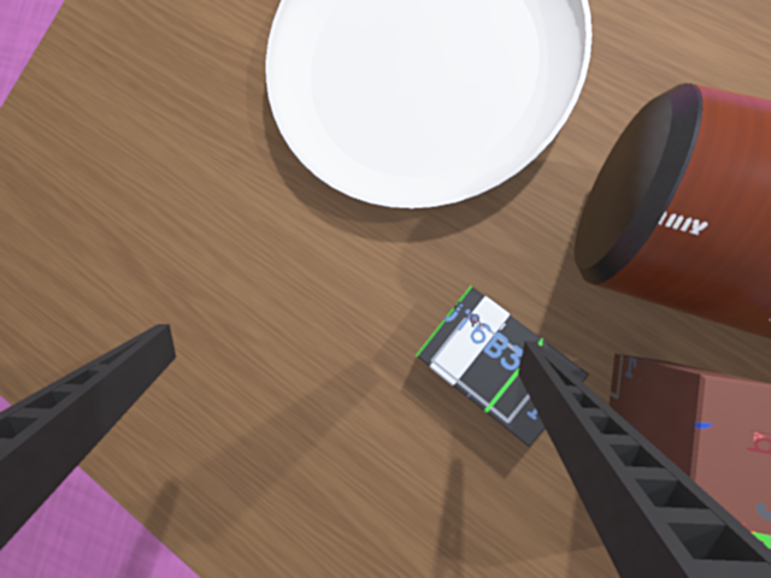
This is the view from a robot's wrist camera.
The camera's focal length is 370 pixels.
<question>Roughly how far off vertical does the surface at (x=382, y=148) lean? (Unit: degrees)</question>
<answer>90°</answer>
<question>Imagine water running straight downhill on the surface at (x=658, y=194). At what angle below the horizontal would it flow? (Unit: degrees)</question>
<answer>48°</answer>
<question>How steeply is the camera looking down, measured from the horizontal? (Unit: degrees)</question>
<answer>80°</answer>
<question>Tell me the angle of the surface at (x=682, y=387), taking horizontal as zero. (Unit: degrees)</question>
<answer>90°</answer>
